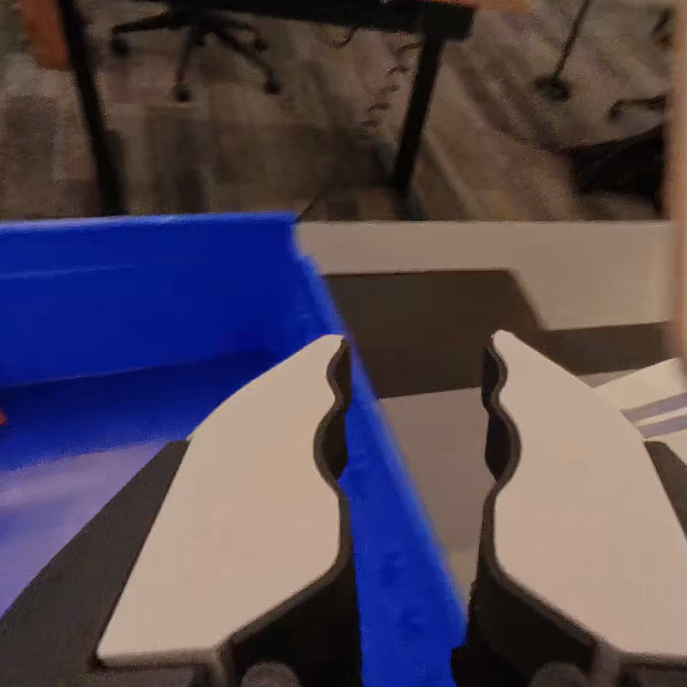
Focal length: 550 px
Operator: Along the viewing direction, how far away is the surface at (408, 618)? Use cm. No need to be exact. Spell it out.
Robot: twenty centimetres
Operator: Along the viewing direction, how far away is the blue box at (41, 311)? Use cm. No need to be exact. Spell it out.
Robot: thirty-one centimetres
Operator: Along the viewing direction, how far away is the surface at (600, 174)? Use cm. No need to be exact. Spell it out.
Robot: two hundred forty-seven centimetres
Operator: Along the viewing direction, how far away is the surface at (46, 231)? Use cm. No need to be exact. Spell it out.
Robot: twenty-eight centimetres
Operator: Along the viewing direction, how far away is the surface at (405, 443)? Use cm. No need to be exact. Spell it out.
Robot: thirty-five centimetres
